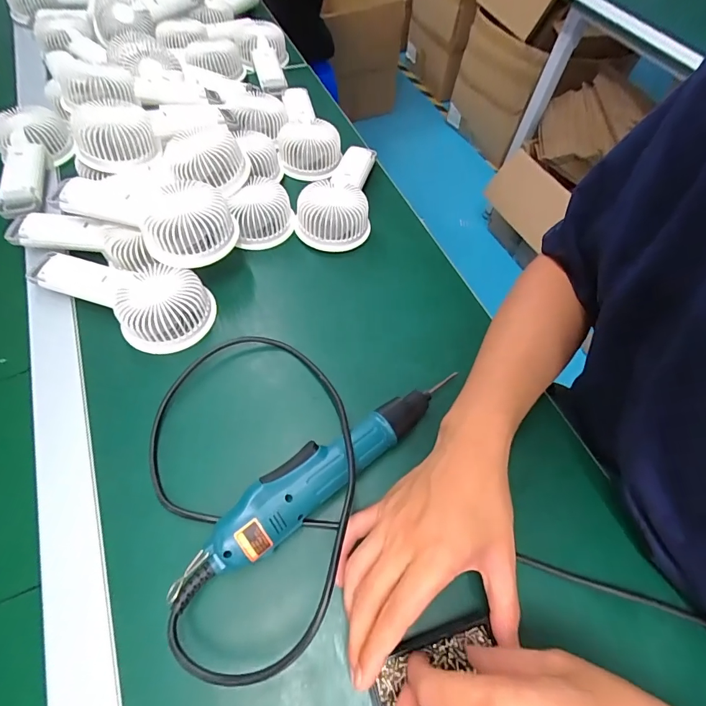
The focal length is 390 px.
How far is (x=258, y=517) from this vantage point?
10.82 inches

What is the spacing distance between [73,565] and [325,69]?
136.8cm

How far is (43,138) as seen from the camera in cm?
47.4

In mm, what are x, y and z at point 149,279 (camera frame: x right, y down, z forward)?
(-193, -70, 373)

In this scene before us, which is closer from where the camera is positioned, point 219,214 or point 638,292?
point 638,292

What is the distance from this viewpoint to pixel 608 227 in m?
0.303

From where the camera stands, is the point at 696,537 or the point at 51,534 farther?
the point at 51,534

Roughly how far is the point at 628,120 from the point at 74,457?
142.0cm

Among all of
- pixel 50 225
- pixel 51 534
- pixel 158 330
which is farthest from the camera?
pixel 50 225

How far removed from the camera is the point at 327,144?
50.4cm

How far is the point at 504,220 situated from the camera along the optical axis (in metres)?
1.421

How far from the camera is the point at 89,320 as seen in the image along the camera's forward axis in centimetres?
38.6

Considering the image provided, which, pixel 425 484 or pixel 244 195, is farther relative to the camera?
pixel 244 195

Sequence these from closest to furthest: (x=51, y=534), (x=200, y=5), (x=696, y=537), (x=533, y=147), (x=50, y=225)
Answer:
1. (x=696, y=537)
2. (x=51, y=534)
3. (x=50, y=225)
4. (x=200, y=5)
5. (x=533, y=147)

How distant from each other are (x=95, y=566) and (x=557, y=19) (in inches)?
73.59

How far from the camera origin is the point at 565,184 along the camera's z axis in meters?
1.315

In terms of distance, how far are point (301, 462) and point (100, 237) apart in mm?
314

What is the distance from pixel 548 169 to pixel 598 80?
0.240m

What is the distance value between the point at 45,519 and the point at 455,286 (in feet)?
1.415

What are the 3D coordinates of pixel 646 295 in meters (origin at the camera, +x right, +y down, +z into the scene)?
(0.200, -0.039, 0.269)

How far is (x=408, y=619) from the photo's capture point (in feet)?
0.791

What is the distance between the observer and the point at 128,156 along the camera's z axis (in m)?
0.430

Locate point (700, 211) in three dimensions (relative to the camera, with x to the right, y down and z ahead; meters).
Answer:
(0.198, -0.081, 0.224)
